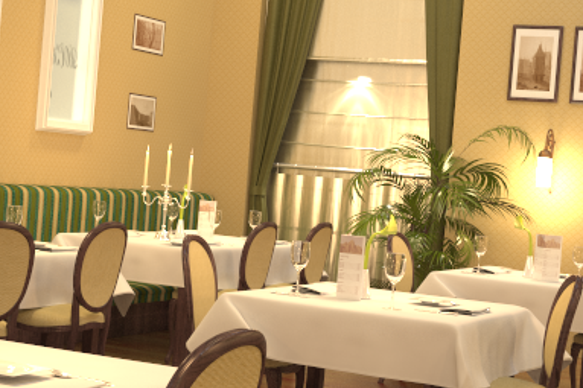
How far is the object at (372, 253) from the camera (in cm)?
585.5
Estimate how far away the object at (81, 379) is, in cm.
313.5
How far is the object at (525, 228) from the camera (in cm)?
829.0
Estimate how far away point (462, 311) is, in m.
5.628
